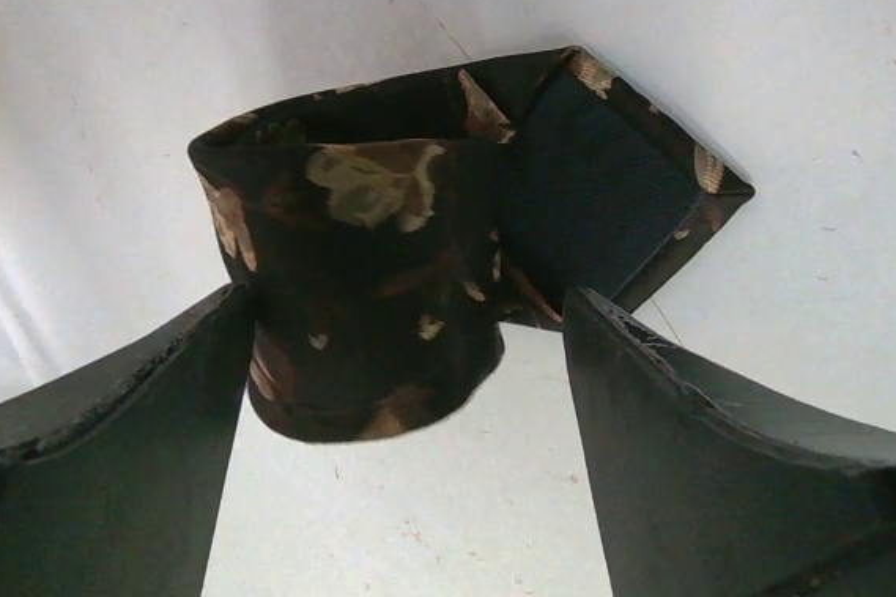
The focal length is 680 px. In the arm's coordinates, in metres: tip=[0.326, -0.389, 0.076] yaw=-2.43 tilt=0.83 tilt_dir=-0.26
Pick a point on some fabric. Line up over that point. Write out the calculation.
Fabric: pixel (425, 196)
Going straight down, the gripper lands at: (402, 300)
Gap right in the image ≈ 0.004 m
Gap up in the image ≈ 0.023 m
Image right, in the arm's axes = (cos(yaw), sin(yaw)) = (cos(-2.43), sin(-2.43)) = (-0.757, -0.653)
Image up, in the arm's axes = (-sin(yaw), cos(yaw)) = (0.653, -0.757)
Move = gap right × image right + gap up × image up = 0.004 × (-0.757, -0.653) + 0.023 × (0.653, -0.757) = (0.012, -0.020) m
Target = tip + move = (0.326, -0.389) + (0.012, -0.020) = (0.338, -0.409) m
Length of the move = √(0.012² + (-0.020)²) = 0.023 m
Lined up before moving (within 0.02 m)? 0.023 ≥ 0.02, so no
